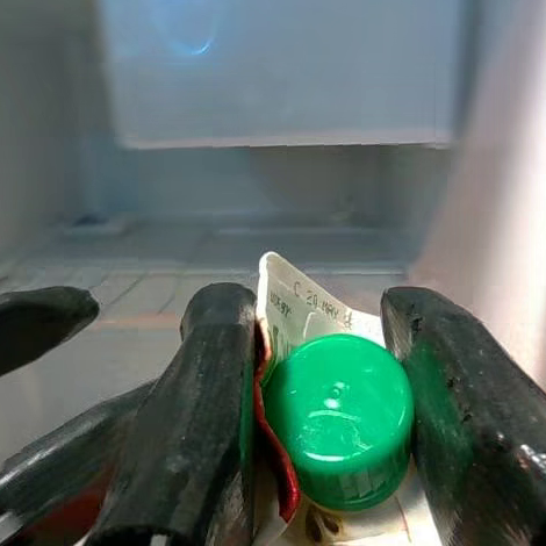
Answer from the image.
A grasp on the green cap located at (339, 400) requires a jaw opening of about 2.3 centimetres.
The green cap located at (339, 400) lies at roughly 7.8 centimetres from the camera.
